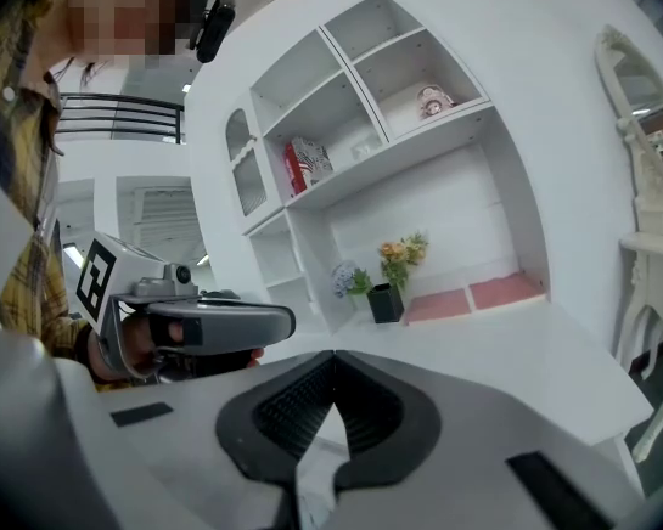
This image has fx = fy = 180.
Question: Is the spot at pixel <197, 266> in front of the red-and-white box located at <308, 163>, as seen from the camera?
a: No
b: Yes
Answer: a

Question: How far is the spot at pixel <259, 118> from me, looking through this camera?
a: 23.7 inches
b: 33.7 inches
c: 47.8 inches
d: 16.7 inches
Answer: a

Question: Who's closer to the camera, the spot at pixel <264, 276> or the spot at pixel <391, 314>?
a: the spot at pixel <391, 314>
b: the spot at pixel <264, 276>
Answer: a

